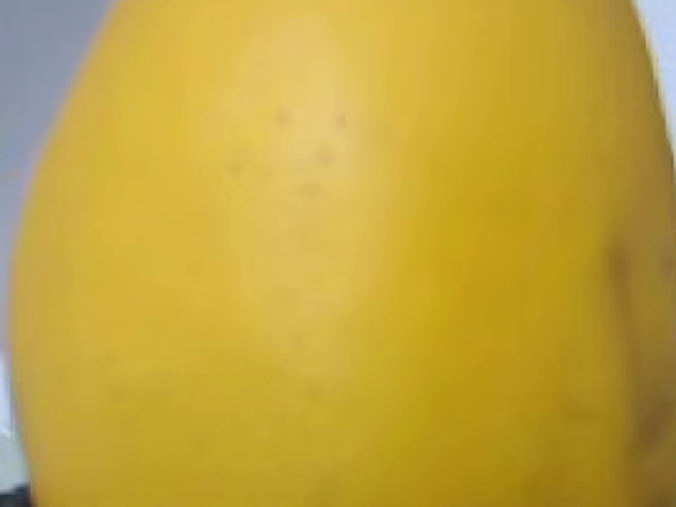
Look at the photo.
**Question:** Report the depth value at the spot at pixel [311, 311]. Report lengths in centimetres.
**Answer:** 8.2 centimetres.

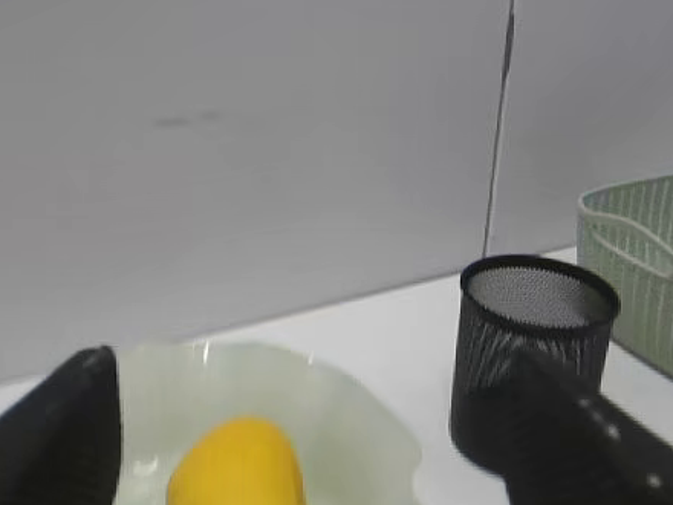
**Question:** Report the depth value at the spot at pixel [247, 334]. Report lengths in centimetres.
**Answer:** 54.1 centimetres.

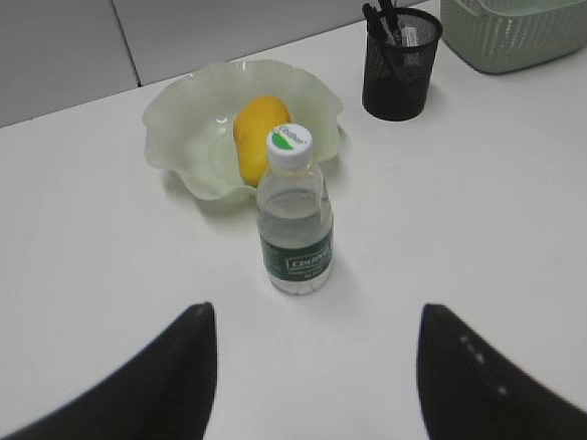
**Question:** Report the depth value at the spot at pixel [300, 328]. Report lengths in centimetres.
**Answer:** 42.3 centimetres.

